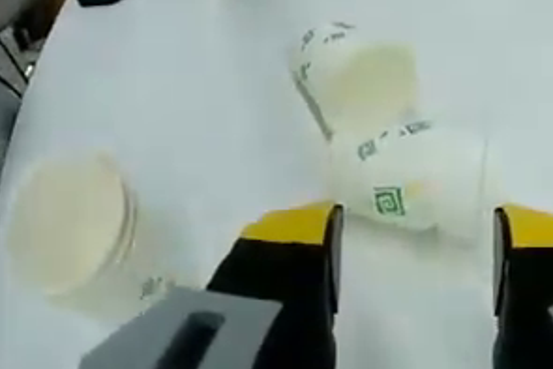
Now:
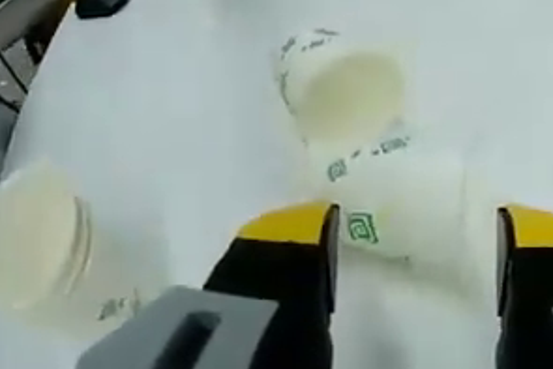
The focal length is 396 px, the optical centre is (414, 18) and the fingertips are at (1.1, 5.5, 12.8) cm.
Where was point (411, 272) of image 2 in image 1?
[439, 244]
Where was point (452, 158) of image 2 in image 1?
[474, 140]
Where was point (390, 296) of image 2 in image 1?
[418, 270]
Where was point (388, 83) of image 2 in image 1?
[403, 75]
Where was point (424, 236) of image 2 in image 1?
[449, 211]
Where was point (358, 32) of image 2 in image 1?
[369, 27]
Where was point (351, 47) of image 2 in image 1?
[371, 40]
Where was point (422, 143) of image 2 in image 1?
[443, 127]
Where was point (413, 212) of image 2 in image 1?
[438, 188]
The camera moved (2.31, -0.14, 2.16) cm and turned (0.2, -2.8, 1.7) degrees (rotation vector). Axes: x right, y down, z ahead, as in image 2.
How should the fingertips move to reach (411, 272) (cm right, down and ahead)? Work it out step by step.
Same point in image 1: (439, 244)
Lens distortion: too large to triangulate
Estimated depth ≈ 17.5 cm
Right of the camera ≈ -0.1 cm
Down from the camera ≈ 13.2 cm
From the fingertips = (right, down, depth) − fingertips = (-0.1, 13.2, 17.5) − (1.1, 5.5, 12.8) = (-1.2, 7.7, 4.7) cm
Would closing now pinch that exact spot? no
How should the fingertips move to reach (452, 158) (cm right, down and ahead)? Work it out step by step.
Same point in image 1: (474, 140)
Lens distortion: small
Corrected for the turn = (474, 140) rotated by (-0.2, 2.8, -1.7) degrees = (498, 140)
Shift in x = 498 − 452 = 46 px
Pixels from centre = 498 − 414 = 84 px
Depth = (focal length × move right − pixels from centre × move ahead) ÷ shift = (396 × 2.31 − 84 × 2.16) ÷ 46 = (914.76 − 181.44) ÷ 46 = 733.32 ÷ 46 = 15.9 cm
Right of the camera ≈ 1.6 cm
Down from the camera ≈ 5.9 cm
From the fingertips = (right, down, depth) − fingertips = (1.6, 5.9, 15.9) − (1.1, 5.5, 12.8) = (0.5, 0.4, 3.1) cm
Would closing now pinch that exact spot? no
